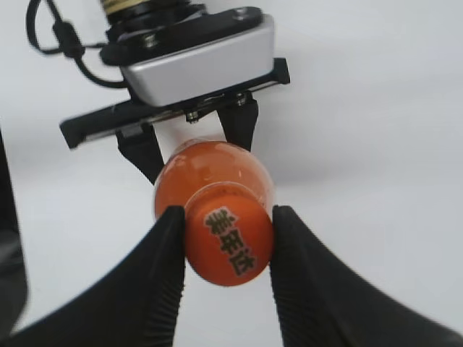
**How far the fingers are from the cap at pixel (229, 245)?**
About 0.013 meters.

